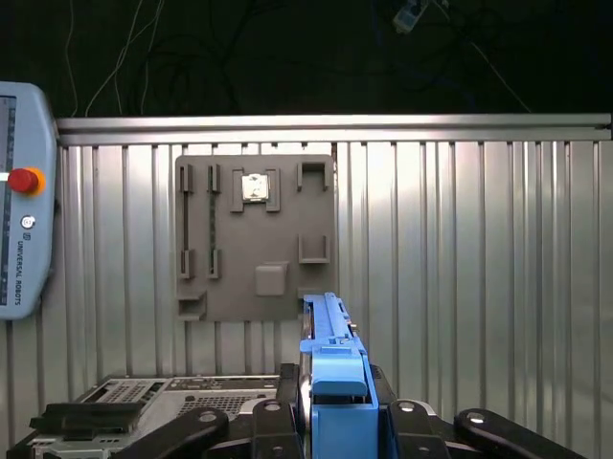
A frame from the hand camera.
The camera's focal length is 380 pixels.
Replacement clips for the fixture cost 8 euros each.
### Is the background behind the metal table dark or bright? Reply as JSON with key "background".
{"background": "dark"}

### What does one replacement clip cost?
8 euros

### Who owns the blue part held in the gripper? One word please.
Unknown

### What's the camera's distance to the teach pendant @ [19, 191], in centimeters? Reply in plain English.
I'd say 44.8 cm.

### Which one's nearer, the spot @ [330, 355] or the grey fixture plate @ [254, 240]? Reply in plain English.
That's the spot @ [330, 355].

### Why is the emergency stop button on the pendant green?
It isn't green, the button is red.

